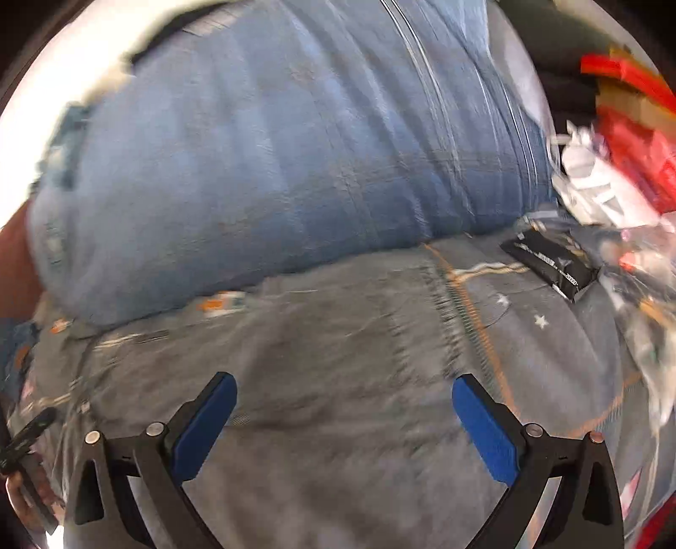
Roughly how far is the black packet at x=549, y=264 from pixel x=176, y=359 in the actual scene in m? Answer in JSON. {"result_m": 0.482}
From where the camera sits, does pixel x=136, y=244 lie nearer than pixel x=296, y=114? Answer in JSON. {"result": false}
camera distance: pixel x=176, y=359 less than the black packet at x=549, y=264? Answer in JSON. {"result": false}
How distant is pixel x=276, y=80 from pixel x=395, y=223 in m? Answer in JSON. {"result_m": 0.244}
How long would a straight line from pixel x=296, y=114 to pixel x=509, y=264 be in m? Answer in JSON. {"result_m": 0.311}
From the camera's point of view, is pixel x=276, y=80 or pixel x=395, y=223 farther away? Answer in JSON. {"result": "pixel x=395, y=223"}
